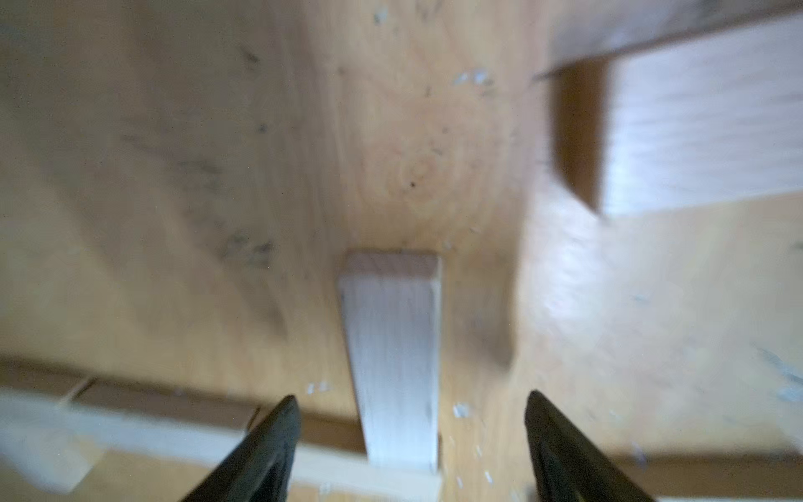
the plain plank at (389,285), width
Tell me briefly. Around 3 cm across.
distance from camera to the plain plank at (389,285)? Tell me briefly. 8 cm from the camera.
